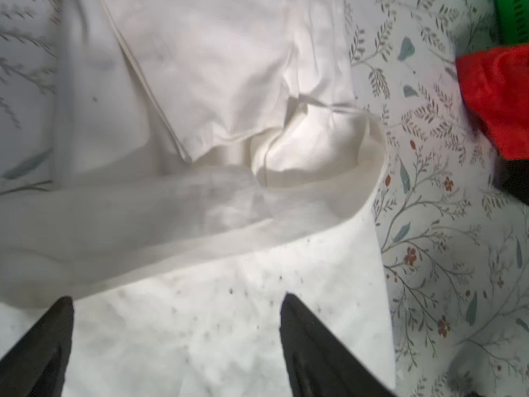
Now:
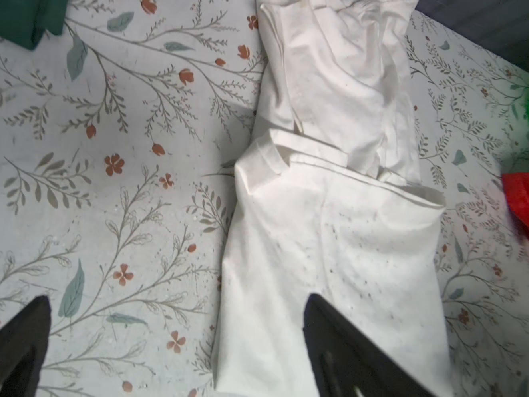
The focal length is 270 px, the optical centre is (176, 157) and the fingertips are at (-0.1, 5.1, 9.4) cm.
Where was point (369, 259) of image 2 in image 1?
[283, 246]
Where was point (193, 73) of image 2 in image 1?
out of view
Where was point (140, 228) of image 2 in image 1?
out of view
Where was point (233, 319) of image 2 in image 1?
out of view
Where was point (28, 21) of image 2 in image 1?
out of view
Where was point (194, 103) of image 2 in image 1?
out of view
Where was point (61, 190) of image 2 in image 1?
out of view
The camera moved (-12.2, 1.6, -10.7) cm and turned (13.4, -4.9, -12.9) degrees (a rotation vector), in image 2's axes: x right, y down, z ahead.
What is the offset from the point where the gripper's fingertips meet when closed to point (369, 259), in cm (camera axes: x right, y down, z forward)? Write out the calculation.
In image 1: (283, 246)
Lens distortion: small
With the camera's turn undone = (283, 246) rotated by (-13.4, 4.9, 12.9) degrees = (292, 358)
Shift in y = 358 - 259 = 99 px
Pixels from centre = 358 - 157 = 201 px
Depth = (focal length * move down - pixels from centre * move ahead) / shift = (270 * 1.6 - 201 * (-10.7)) / 99 = (432 - (-2150.7)) / 99 = 2582.7 / 99 = 26.1 cm
Right of the camera ≈ 18.8 cm
Down from the camera ≈ 9.2 cm
Offset = (right, down, depth) - fingertips = (18.8, 9.2, 26.1) - (-0.1, 5.1, 9.4) = (18.9, 4.1, 16.7) cm
Would the fingertips close on that exact spot? no
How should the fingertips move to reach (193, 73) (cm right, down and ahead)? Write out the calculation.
In image 1: out of view, so can't triangulate
Depth ≈ 26.1 cm
Right of the camera ≈ 1.7 cm
Down from the camera ≈ -7.6 cm
Offset = (right, down, depth) - fingertips = (1.7, -7.6, 26.1) - (-0.1, 5.1, 9.4) = (1.8, -12.7, 16.7) cm
Would the fingertips close on that exact spot? no
